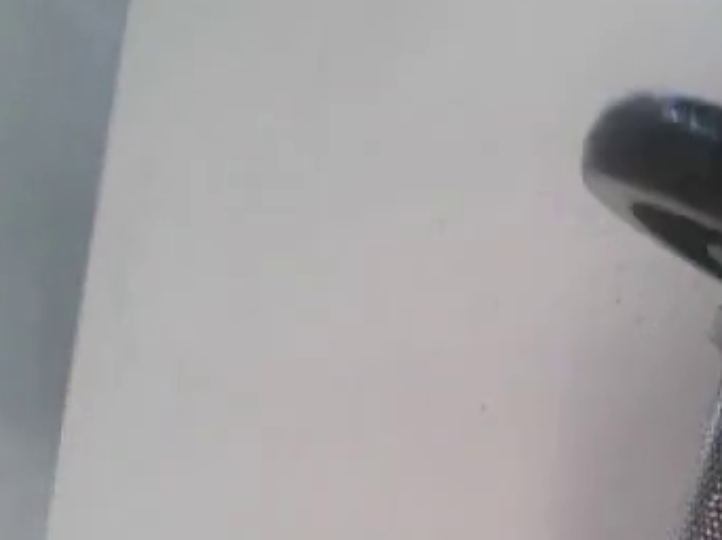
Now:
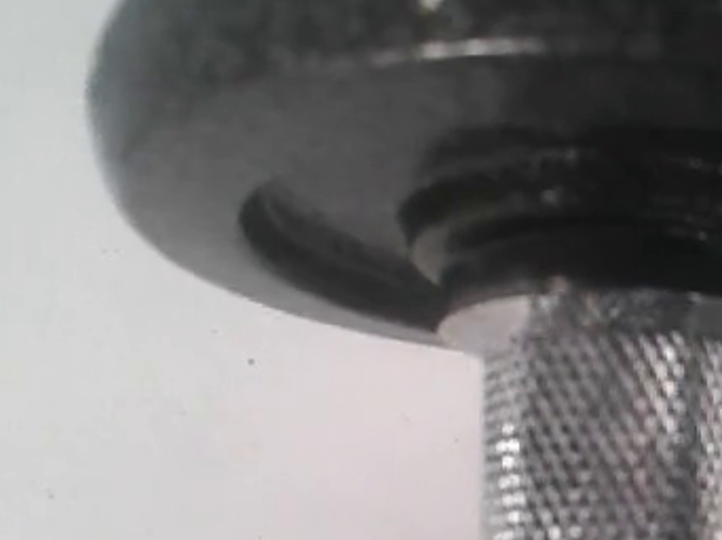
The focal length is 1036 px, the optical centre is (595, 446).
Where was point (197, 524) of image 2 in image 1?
[442, 510]
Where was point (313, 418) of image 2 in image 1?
[500, 411]
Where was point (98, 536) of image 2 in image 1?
out of view
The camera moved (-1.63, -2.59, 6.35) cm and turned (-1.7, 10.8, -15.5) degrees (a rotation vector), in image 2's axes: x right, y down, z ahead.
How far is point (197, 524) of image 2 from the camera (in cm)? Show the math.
Same point in image 1: (442, 510)
Lens distortion: small
Corrected for the turn = (442, 510) rotated by (1.7, -10.8, 15.5) degrees = (229, 409)
Shift in y = 409 - 524 = -115 px
Pixels from centre = 409 - 446 = -37 px
Depth = (focal length * move down - pixels from centre * move ahead) / shift = (1036 * (-2.59) - (-37) * 6.35) / (-115) = (-2683.24 - (-234.95)) / (-115) = -2448.29 / (-115) = 21.3 cm
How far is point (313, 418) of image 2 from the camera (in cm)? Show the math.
Same point in image 1: (500, 411)
Lens distortion: small
Corrected for the turn = (500, 411) rotated by (1.7, -10.8, 15.5) degrees = (317, 327)
Shift in y = 327 - 418 = -91 px
Pixels from centre = 327 - 446 = -119 px
Depth = (focal length * move down - pixels from centre * move ahead) / shift = (1036 * (-2.59) - (-119) * 6.35) / (-91) = (-2683.24 - (-755.65)) / (-91) = -1927.59 / (-91) = 21.2 cm
